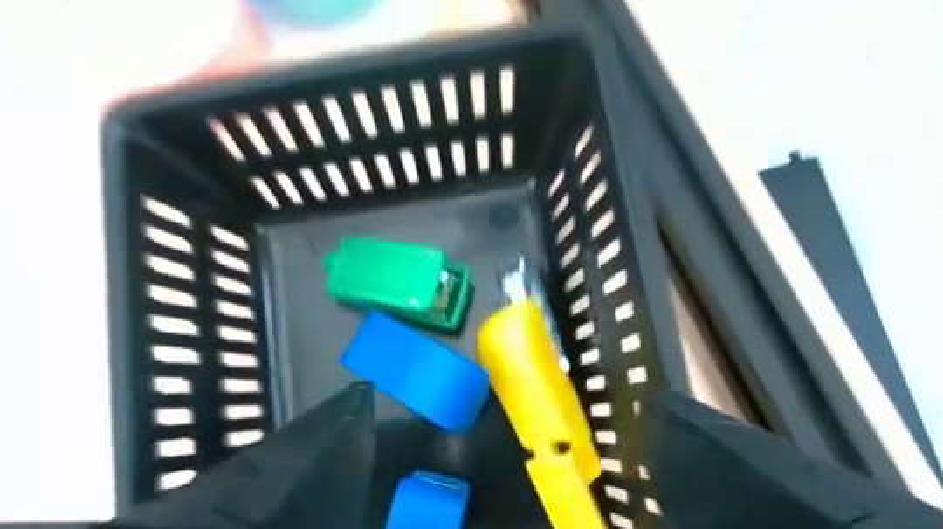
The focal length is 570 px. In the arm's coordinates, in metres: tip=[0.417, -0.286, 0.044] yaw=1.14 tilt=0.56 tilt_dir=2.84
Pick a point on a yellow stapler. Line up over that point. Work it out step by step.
Yellow stapler: at (547, 435)
Going straight down, the gripper lands at: (512, 412)
Offset right in the picture ≈ 0.008 m
Offset up in the picture ≈ -0.006 m
Picture right, in the arm's axes = (cos(yaw), sin(yaw)) = (cos(1.14), sin(1.14)) = (0.418, 0.909)
Picture up, in the arm's axes = (-sin(yaw), cos(yaw)) = (-0.909, 0.418)
Move = offset right × picture right + offset up × picture up = 0.008 × (0.418, 0.909) + (-0.006) × (-0.909, 0.418) = (0.009, 0.005) m
Goal = tip + move = (0.417, -0.286) + (0.009, 0.005) = (0.426, -0.281) m
Distance to move = √(0.009² + 0.005²) = 0.010 m
Already lined up (within 0.02 m)? 0.010 < 0.02, so yes
